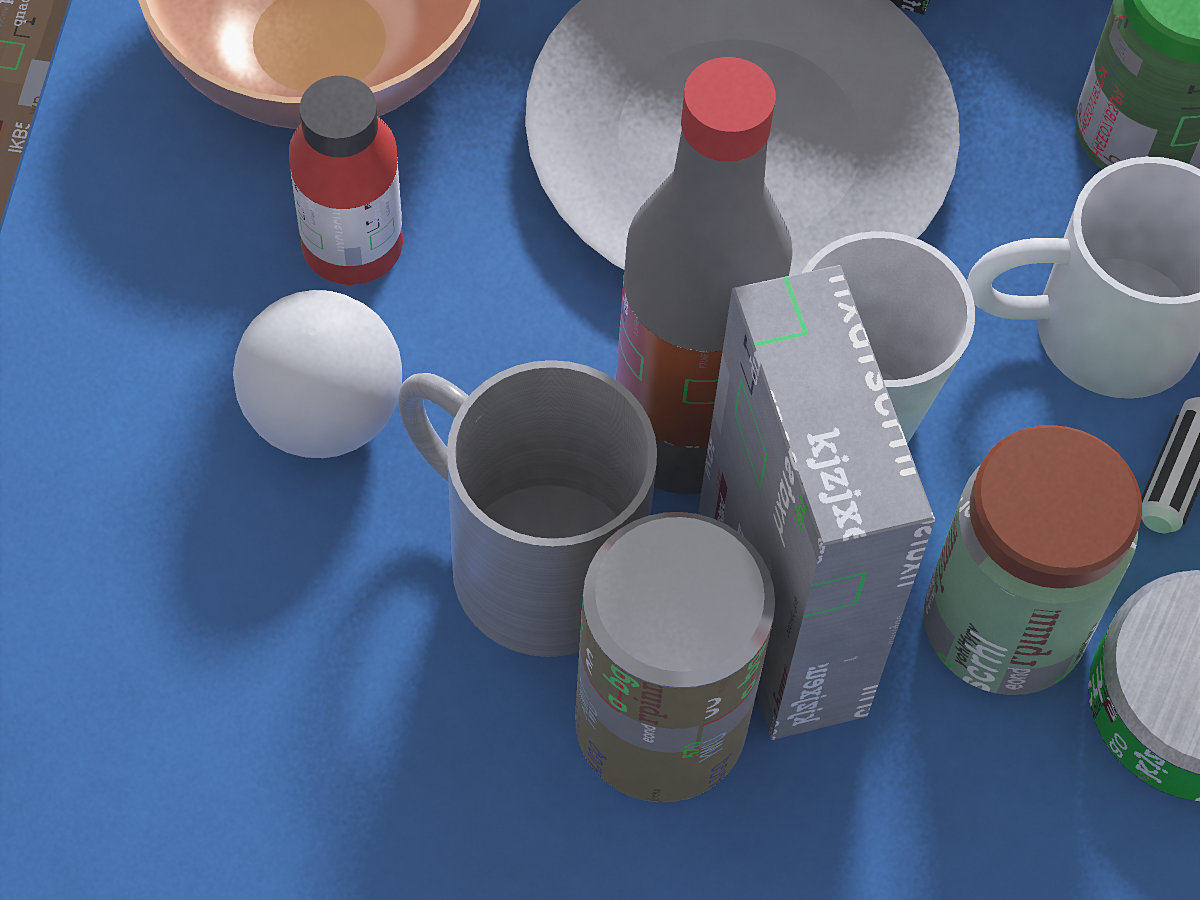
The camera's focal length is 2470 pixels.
[request] How far does the jar at pixel x=1032, y=559 lie from the point of view of this shot? No need to be exact. Write numbers in words.
[reply] Eighty-six centimetres
[request] For this image, determine the depth of the mug at pixel x=1098, y=312. No need to be exact. Write numbers in words.
[reply] Ninety-eight centimetres
[request] Estimate how far the bottle at pixel x=346, y=183 lies from the box at pixel x=815, y=493 in the physical scene. No need to be exact. Write numbers in words.
[reply] Twenty-seven centimetres
